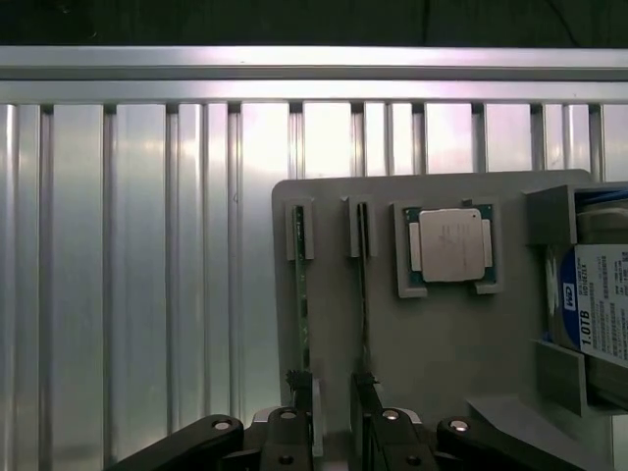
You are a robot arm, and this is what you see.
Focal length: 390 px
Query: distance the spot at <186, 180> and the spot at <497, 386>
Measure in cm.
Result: 23.4
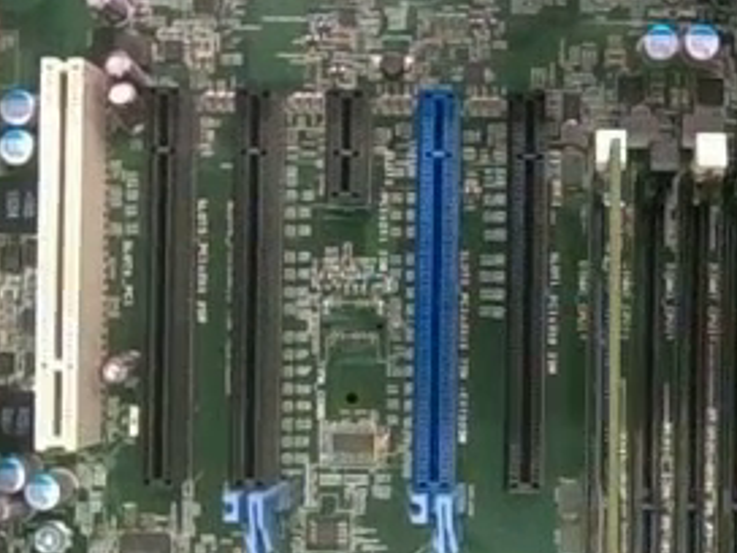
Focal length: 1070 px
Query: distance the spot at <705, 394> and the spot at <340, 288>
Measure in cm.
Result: 9.0
